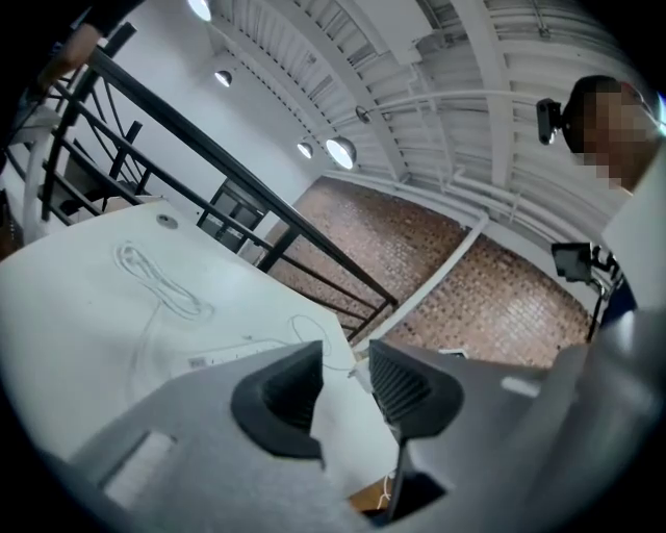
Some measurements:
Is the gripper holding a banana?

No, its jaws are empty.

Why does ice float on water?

Ice floats because it is less dense than liquid water.

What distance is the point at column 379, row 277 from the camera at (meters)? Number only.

2.21

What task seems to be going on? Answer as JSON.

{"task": "unclear; the gripper is held open over a white table with a cable on it"}

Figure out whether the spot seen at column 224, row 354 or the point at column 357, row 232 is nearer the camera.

spot seen at column 224, row 354

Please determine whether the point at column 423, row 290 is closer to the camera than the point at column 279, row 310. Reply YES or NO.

NO

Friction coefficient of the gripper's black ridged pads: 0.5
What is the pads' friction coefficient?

The pads' friction coefficient is 0.5.

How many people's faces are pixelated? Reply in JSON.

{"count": 1}

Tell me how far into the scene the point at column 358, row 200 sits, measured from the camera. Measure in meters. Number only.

3.32

